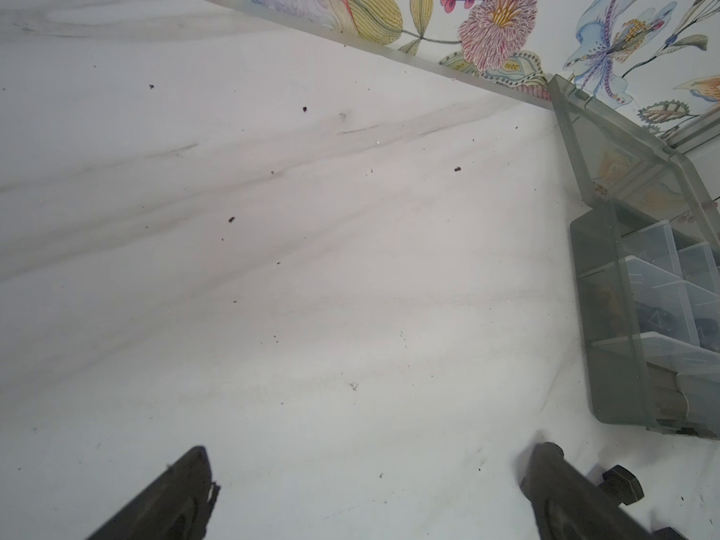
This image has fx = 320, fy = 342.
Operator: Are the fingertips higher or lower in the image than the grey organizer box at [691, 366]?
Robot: lower
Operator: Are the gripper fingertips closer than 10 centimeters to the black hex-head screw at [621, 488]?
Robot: nope
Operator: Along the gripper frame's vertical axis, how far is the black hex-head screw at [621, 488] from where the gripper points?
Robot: 15.5 centimeters down
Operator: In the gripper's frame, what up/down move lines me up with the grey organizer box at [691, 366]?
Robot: 12.3 centimeters down
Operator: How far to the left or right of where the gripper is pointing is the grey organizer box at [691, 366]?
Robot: 31.2 centimeters right
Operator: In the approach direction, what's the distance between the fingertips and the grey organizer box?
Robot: 18.3 centimeters
